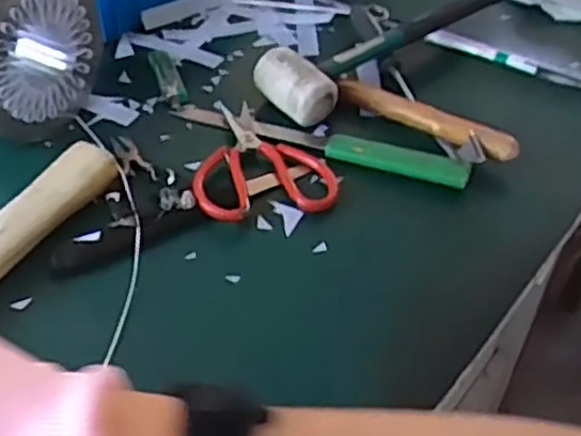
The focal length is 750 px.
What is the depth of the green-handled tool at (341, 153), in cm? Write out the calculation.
Edges: (180, 107), (470, 178)
Real span parallel to the image plane ~ 25.9 cm
Span in pixels = sqrt((470 - 180)**2 + (178 - 107)**2) = 299 px
Distance = focal length * real span / span in pixels = 750 * 25.9 / 299 = 65.0 cm
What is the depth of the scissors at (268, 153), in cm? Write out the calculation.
Edges: (214, 150), (326, 210)
Real span parallel to the image plane ~ 10.8 cm
Span in pixels = sqrt((326 - 214)**2 + (210 - 150)**2) = 127 px
Distance = focal length * real span / span in pixels = 750 * 10.8 / 127 = 63.8 cm
